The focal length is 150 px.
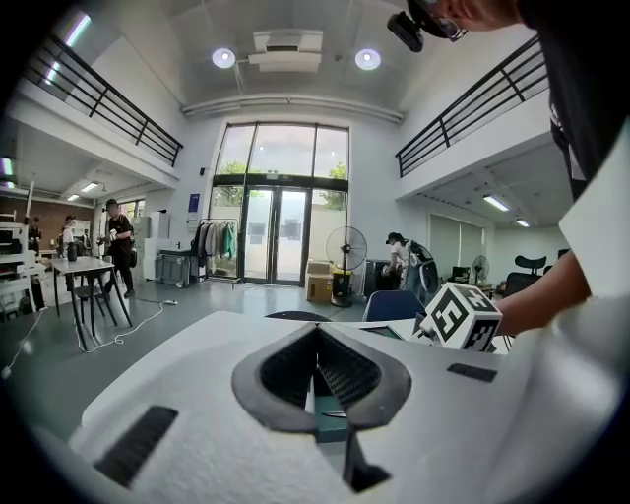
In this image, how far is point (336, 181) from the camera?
142.90 inches

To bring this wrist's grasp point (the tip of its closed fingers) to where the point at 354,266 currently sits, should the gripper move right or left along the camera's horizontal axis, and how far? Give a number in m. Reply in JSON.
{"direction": "right", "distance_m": 0.933}

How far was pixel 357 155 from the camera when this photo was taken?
3.44m

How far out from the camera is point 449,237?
378.5cm

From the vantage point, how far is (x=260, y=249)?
3532mm

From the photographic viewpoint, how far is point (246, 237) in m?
3.49

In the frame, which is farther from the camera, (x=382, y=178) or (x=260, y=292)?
(x=382, y=178)

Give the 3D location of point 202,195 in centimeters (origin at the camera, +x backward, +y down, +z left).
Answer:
(-303.3, -140.1, 280.1)

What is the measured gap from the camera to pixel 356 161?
11.308 ft

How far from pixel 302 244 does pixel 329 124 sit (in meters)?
3.62

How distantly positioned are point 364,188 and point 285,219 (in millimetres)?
2120

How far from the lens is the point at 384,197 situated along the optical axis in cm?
353.1

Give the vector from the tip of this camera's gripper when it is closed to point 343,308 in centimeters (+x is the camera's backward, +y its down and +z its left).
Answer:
(-246.8, 97.4, -48.6)

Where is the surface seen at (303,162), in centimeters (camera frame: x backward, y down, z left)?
(-356.6, -234.2, 31.6)

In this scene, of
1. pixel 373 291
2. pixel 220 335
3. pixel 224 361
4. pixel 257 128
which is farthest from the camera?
pixel 257 128

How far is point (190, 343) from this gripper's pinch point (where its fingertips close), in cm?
47.6

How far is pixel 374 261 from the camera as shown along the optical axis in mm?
2898

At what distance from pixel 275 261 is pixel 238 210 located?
1602 mm

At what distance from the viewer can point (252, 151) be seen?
3408 millimetres

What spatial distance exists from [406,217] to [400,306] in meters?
3.66

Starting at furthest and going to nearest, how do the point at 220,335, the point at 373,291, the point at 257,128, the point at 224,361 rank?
the point at 257,128 > the point at 373,291 > the point at 220,335 > the point at 224,361

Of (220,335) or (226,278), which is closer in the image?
(220,335)

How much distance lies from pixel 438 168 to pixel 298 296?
368.0cm

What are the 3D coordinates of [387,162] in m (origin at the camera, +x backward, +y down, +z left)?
(-3.495, -2.442, -1.957)

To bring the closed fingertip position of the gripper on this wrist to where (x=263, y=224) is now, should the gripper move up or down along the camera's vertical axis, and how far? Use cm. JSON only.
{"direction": "up", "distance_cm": 72.0}

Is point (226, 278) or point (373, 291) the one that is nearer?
point (373, 291)

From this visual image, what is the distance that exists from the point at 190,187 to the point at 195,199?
1.297ft
